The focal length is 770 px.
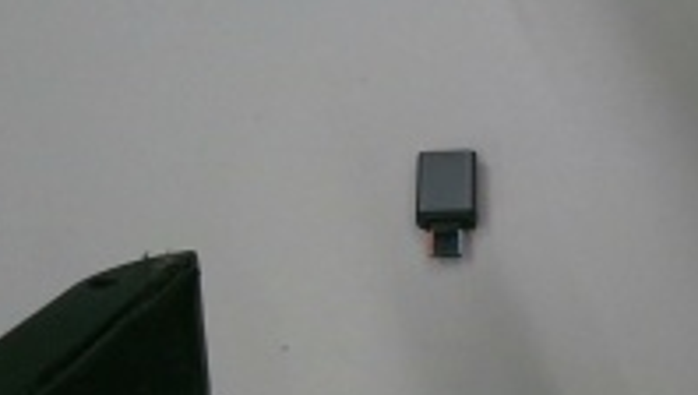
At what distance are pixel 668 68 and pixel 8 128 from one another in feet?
0.583

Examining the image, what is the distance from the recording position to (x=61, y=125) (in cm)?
22.6

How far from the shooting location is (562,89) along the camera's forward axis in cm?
19.4

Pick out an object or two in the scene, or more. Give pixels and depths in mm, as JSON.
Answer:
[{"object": "small grey adapter", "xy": [445, 195], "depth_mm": 182}]

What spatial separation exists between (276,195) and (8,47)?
0.097m

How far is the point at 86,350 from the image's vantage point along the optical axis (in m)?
0.073

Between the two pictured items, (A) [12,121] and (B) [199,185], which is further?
(A) [12,121]

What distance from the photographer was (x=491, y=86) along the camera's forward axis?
199 mm

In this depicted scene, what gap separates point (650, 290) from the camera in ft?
0.548

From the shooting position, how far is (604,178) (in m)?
0.181

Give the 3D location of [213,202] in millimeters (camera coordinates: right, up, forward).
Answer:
(-33, -2, 205)

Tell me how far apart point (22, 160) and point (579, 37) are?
15.2 centimetres

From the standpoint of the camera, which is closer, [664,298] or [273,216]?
[664,298]

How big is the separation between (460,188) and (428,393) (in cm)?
4.8

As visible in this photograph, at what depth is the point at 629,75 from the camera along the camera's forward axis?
0.191 meters

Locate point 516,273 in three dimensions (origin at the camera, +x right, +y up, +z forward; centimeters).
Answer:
(4.0, -1.8, 17.7)

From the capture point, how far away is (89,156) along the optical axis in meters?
0.219

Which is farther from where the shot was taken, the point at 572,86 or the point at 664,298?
the point at 572,86
